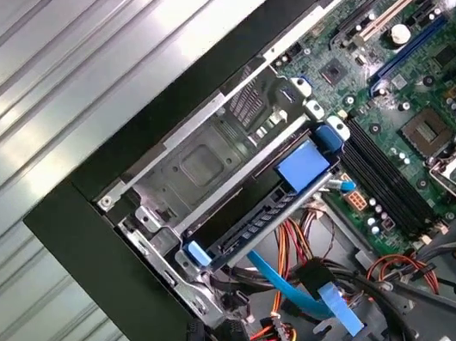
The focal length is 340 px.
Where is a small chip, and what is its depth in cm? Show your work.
Position in the image: (334, 72)
Edges: (325, 79), (341, 65)
Size in the image = √((341 − 325)² + (79 − 65)²) = 21 px
Physical size ≈ 2.3 cm
Distance from the camera = focal length × physical size / size in the image = 340 × 2.3 / 21 = 37.2 cm
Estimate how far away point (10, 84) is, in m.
0.36
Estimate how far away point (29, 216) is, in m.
0.19
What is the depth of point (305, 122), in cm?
21.0
